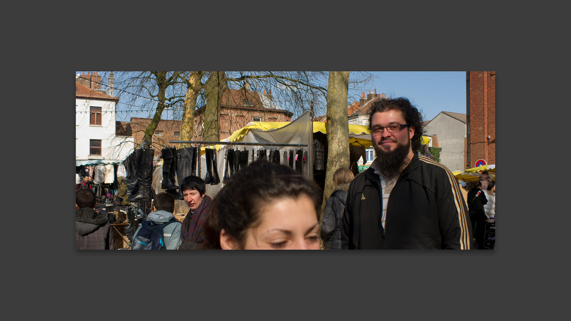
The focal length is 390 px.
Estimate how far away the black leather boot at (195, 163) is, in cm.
466.0
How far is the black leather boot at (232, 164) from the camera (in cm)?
488.7
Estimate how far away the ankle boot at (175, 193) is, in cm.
459.0
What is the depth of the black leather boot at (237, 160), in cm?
485.9
